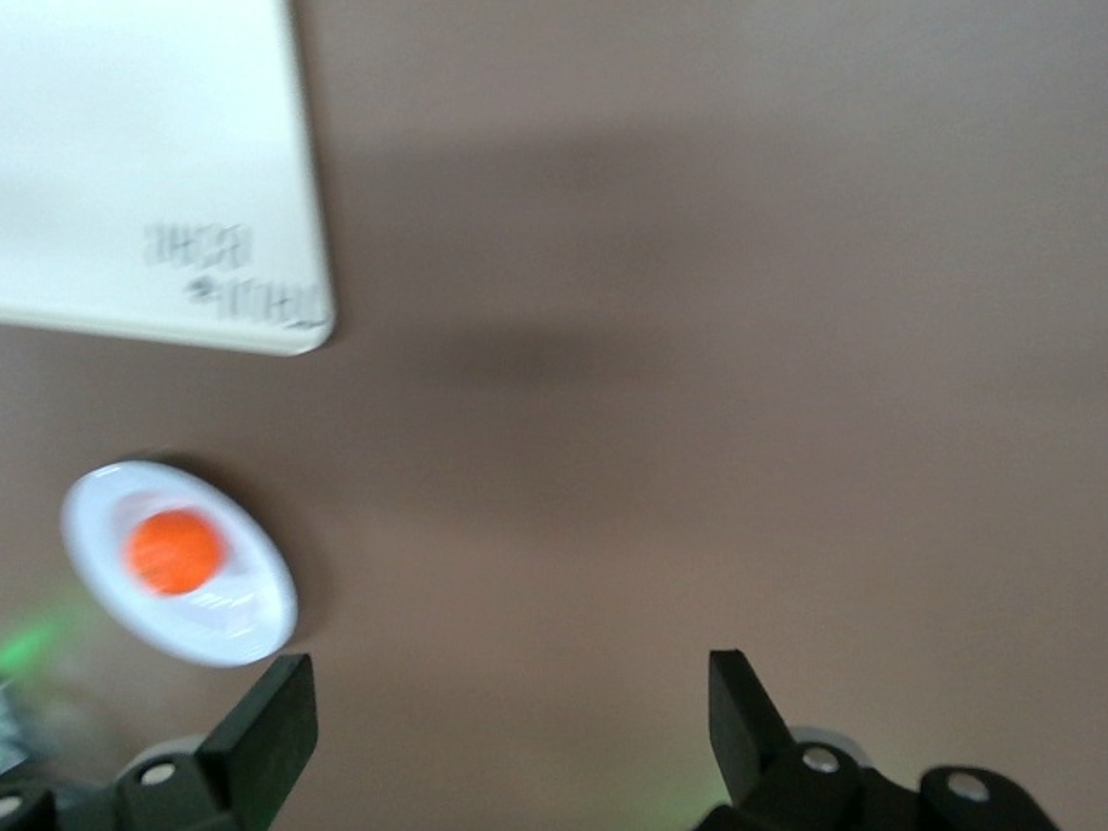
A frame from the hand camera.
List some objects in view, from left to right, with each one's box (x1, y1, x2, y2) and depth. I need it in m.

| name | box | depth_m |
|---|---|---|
| white plastic board | [0, 0, 334, 355] | 0.449 |
| white oval plate | [62, 461, 298, 667] | 0.611 |
| orange ball | [126, 509, 225, 596] | 0.552 |

